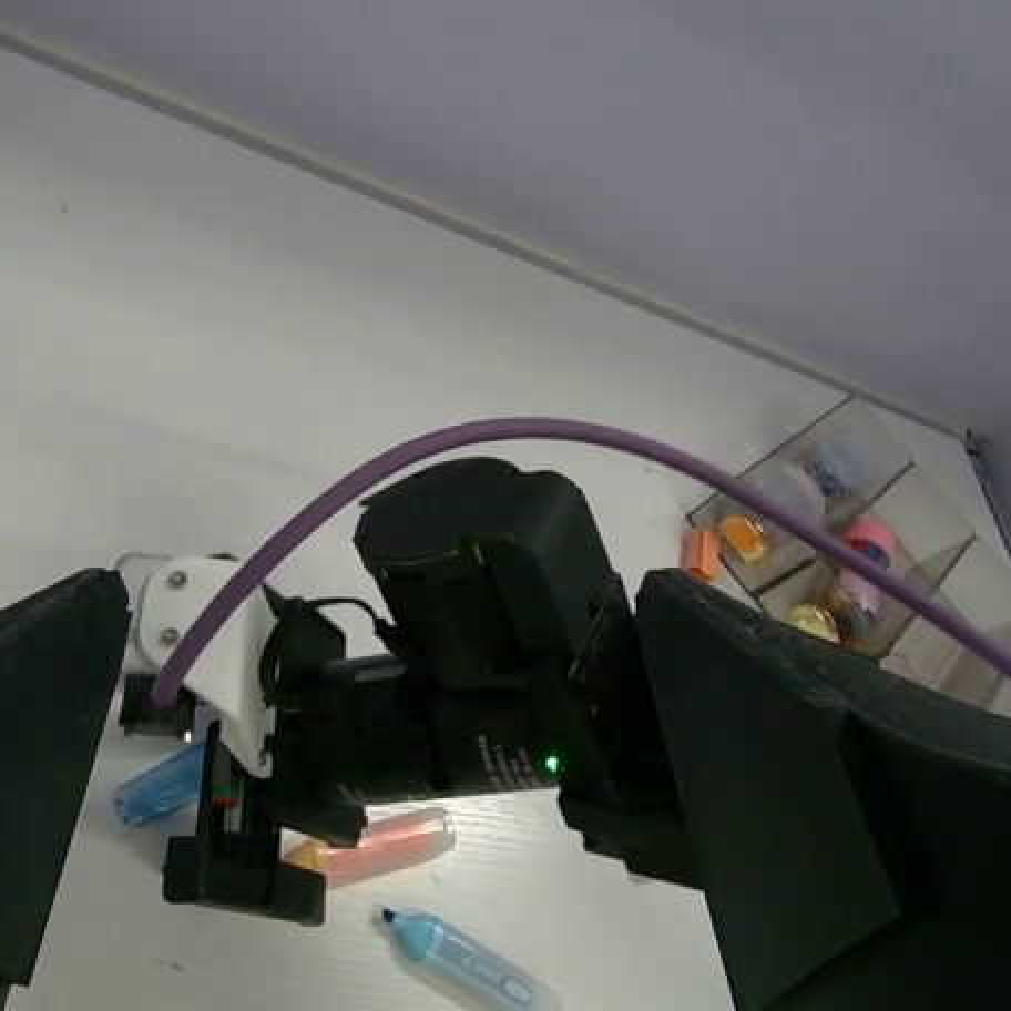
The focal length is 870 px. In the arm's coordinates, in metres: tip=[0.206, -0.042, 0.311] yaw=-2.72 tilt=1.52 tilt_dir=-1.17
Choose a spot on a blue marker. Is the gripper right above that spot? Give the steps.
Blue marker: at (424, 938)
Where the gripper would land: (112, 903)
Error right in the image ≈ 0.148 m
Error up in the image ≈ -0.006 m
Image right, in the arm's axes = (cos(yaw), sin(yaw)) = (cos(-2.72), sin(-2.72)) = (-0.912, -0.409)
Image up, in the arm's axes = (-sin(yaw), cos(yaw)) = (0.409, -0.912)
Move = error right × image right + error up × image up = 0.148 × (-0.912, -0.409) + (-0.006) × (0.409, -0.912) = (-0.137, -0.055) m
Target = tip + move = (0.206, -0.042) + (-0.137, -0.055) = (0.069, -0.097) m
Distance to move = √((-0.137)² + (-0.055)²) = 0.148 m
Lined up (within 0.02 m)? 0.148 ≥ 0.02, so no
